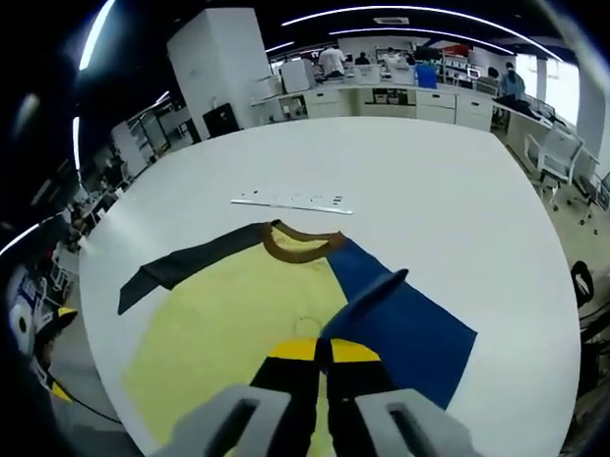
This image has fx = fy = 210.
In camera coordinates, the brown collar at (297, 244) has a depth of 316 mm.
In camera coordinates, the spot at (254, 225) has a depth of 374 mm.
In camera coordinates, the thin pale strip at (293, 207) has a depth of 393 mm.
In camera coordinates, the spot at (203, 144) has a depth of 1153 mm.
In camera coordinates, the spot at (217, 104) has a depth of 2264 mm.
